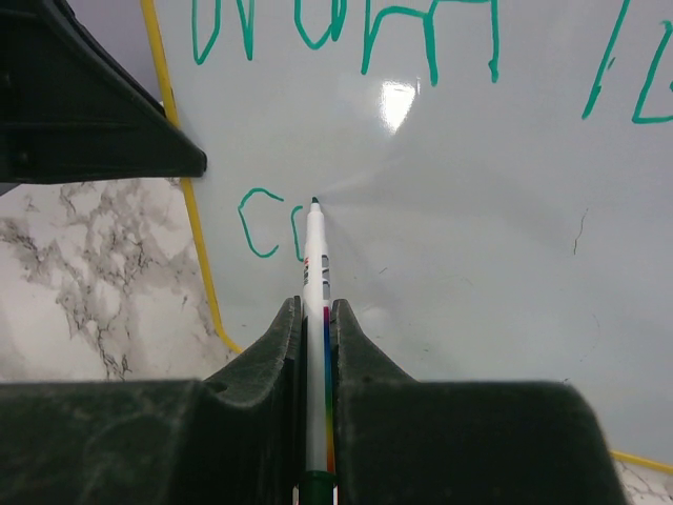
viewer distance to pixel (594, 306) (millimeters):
192
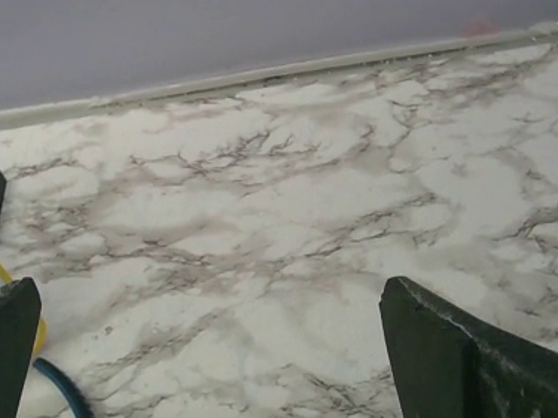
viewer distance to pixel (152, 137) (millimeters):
624
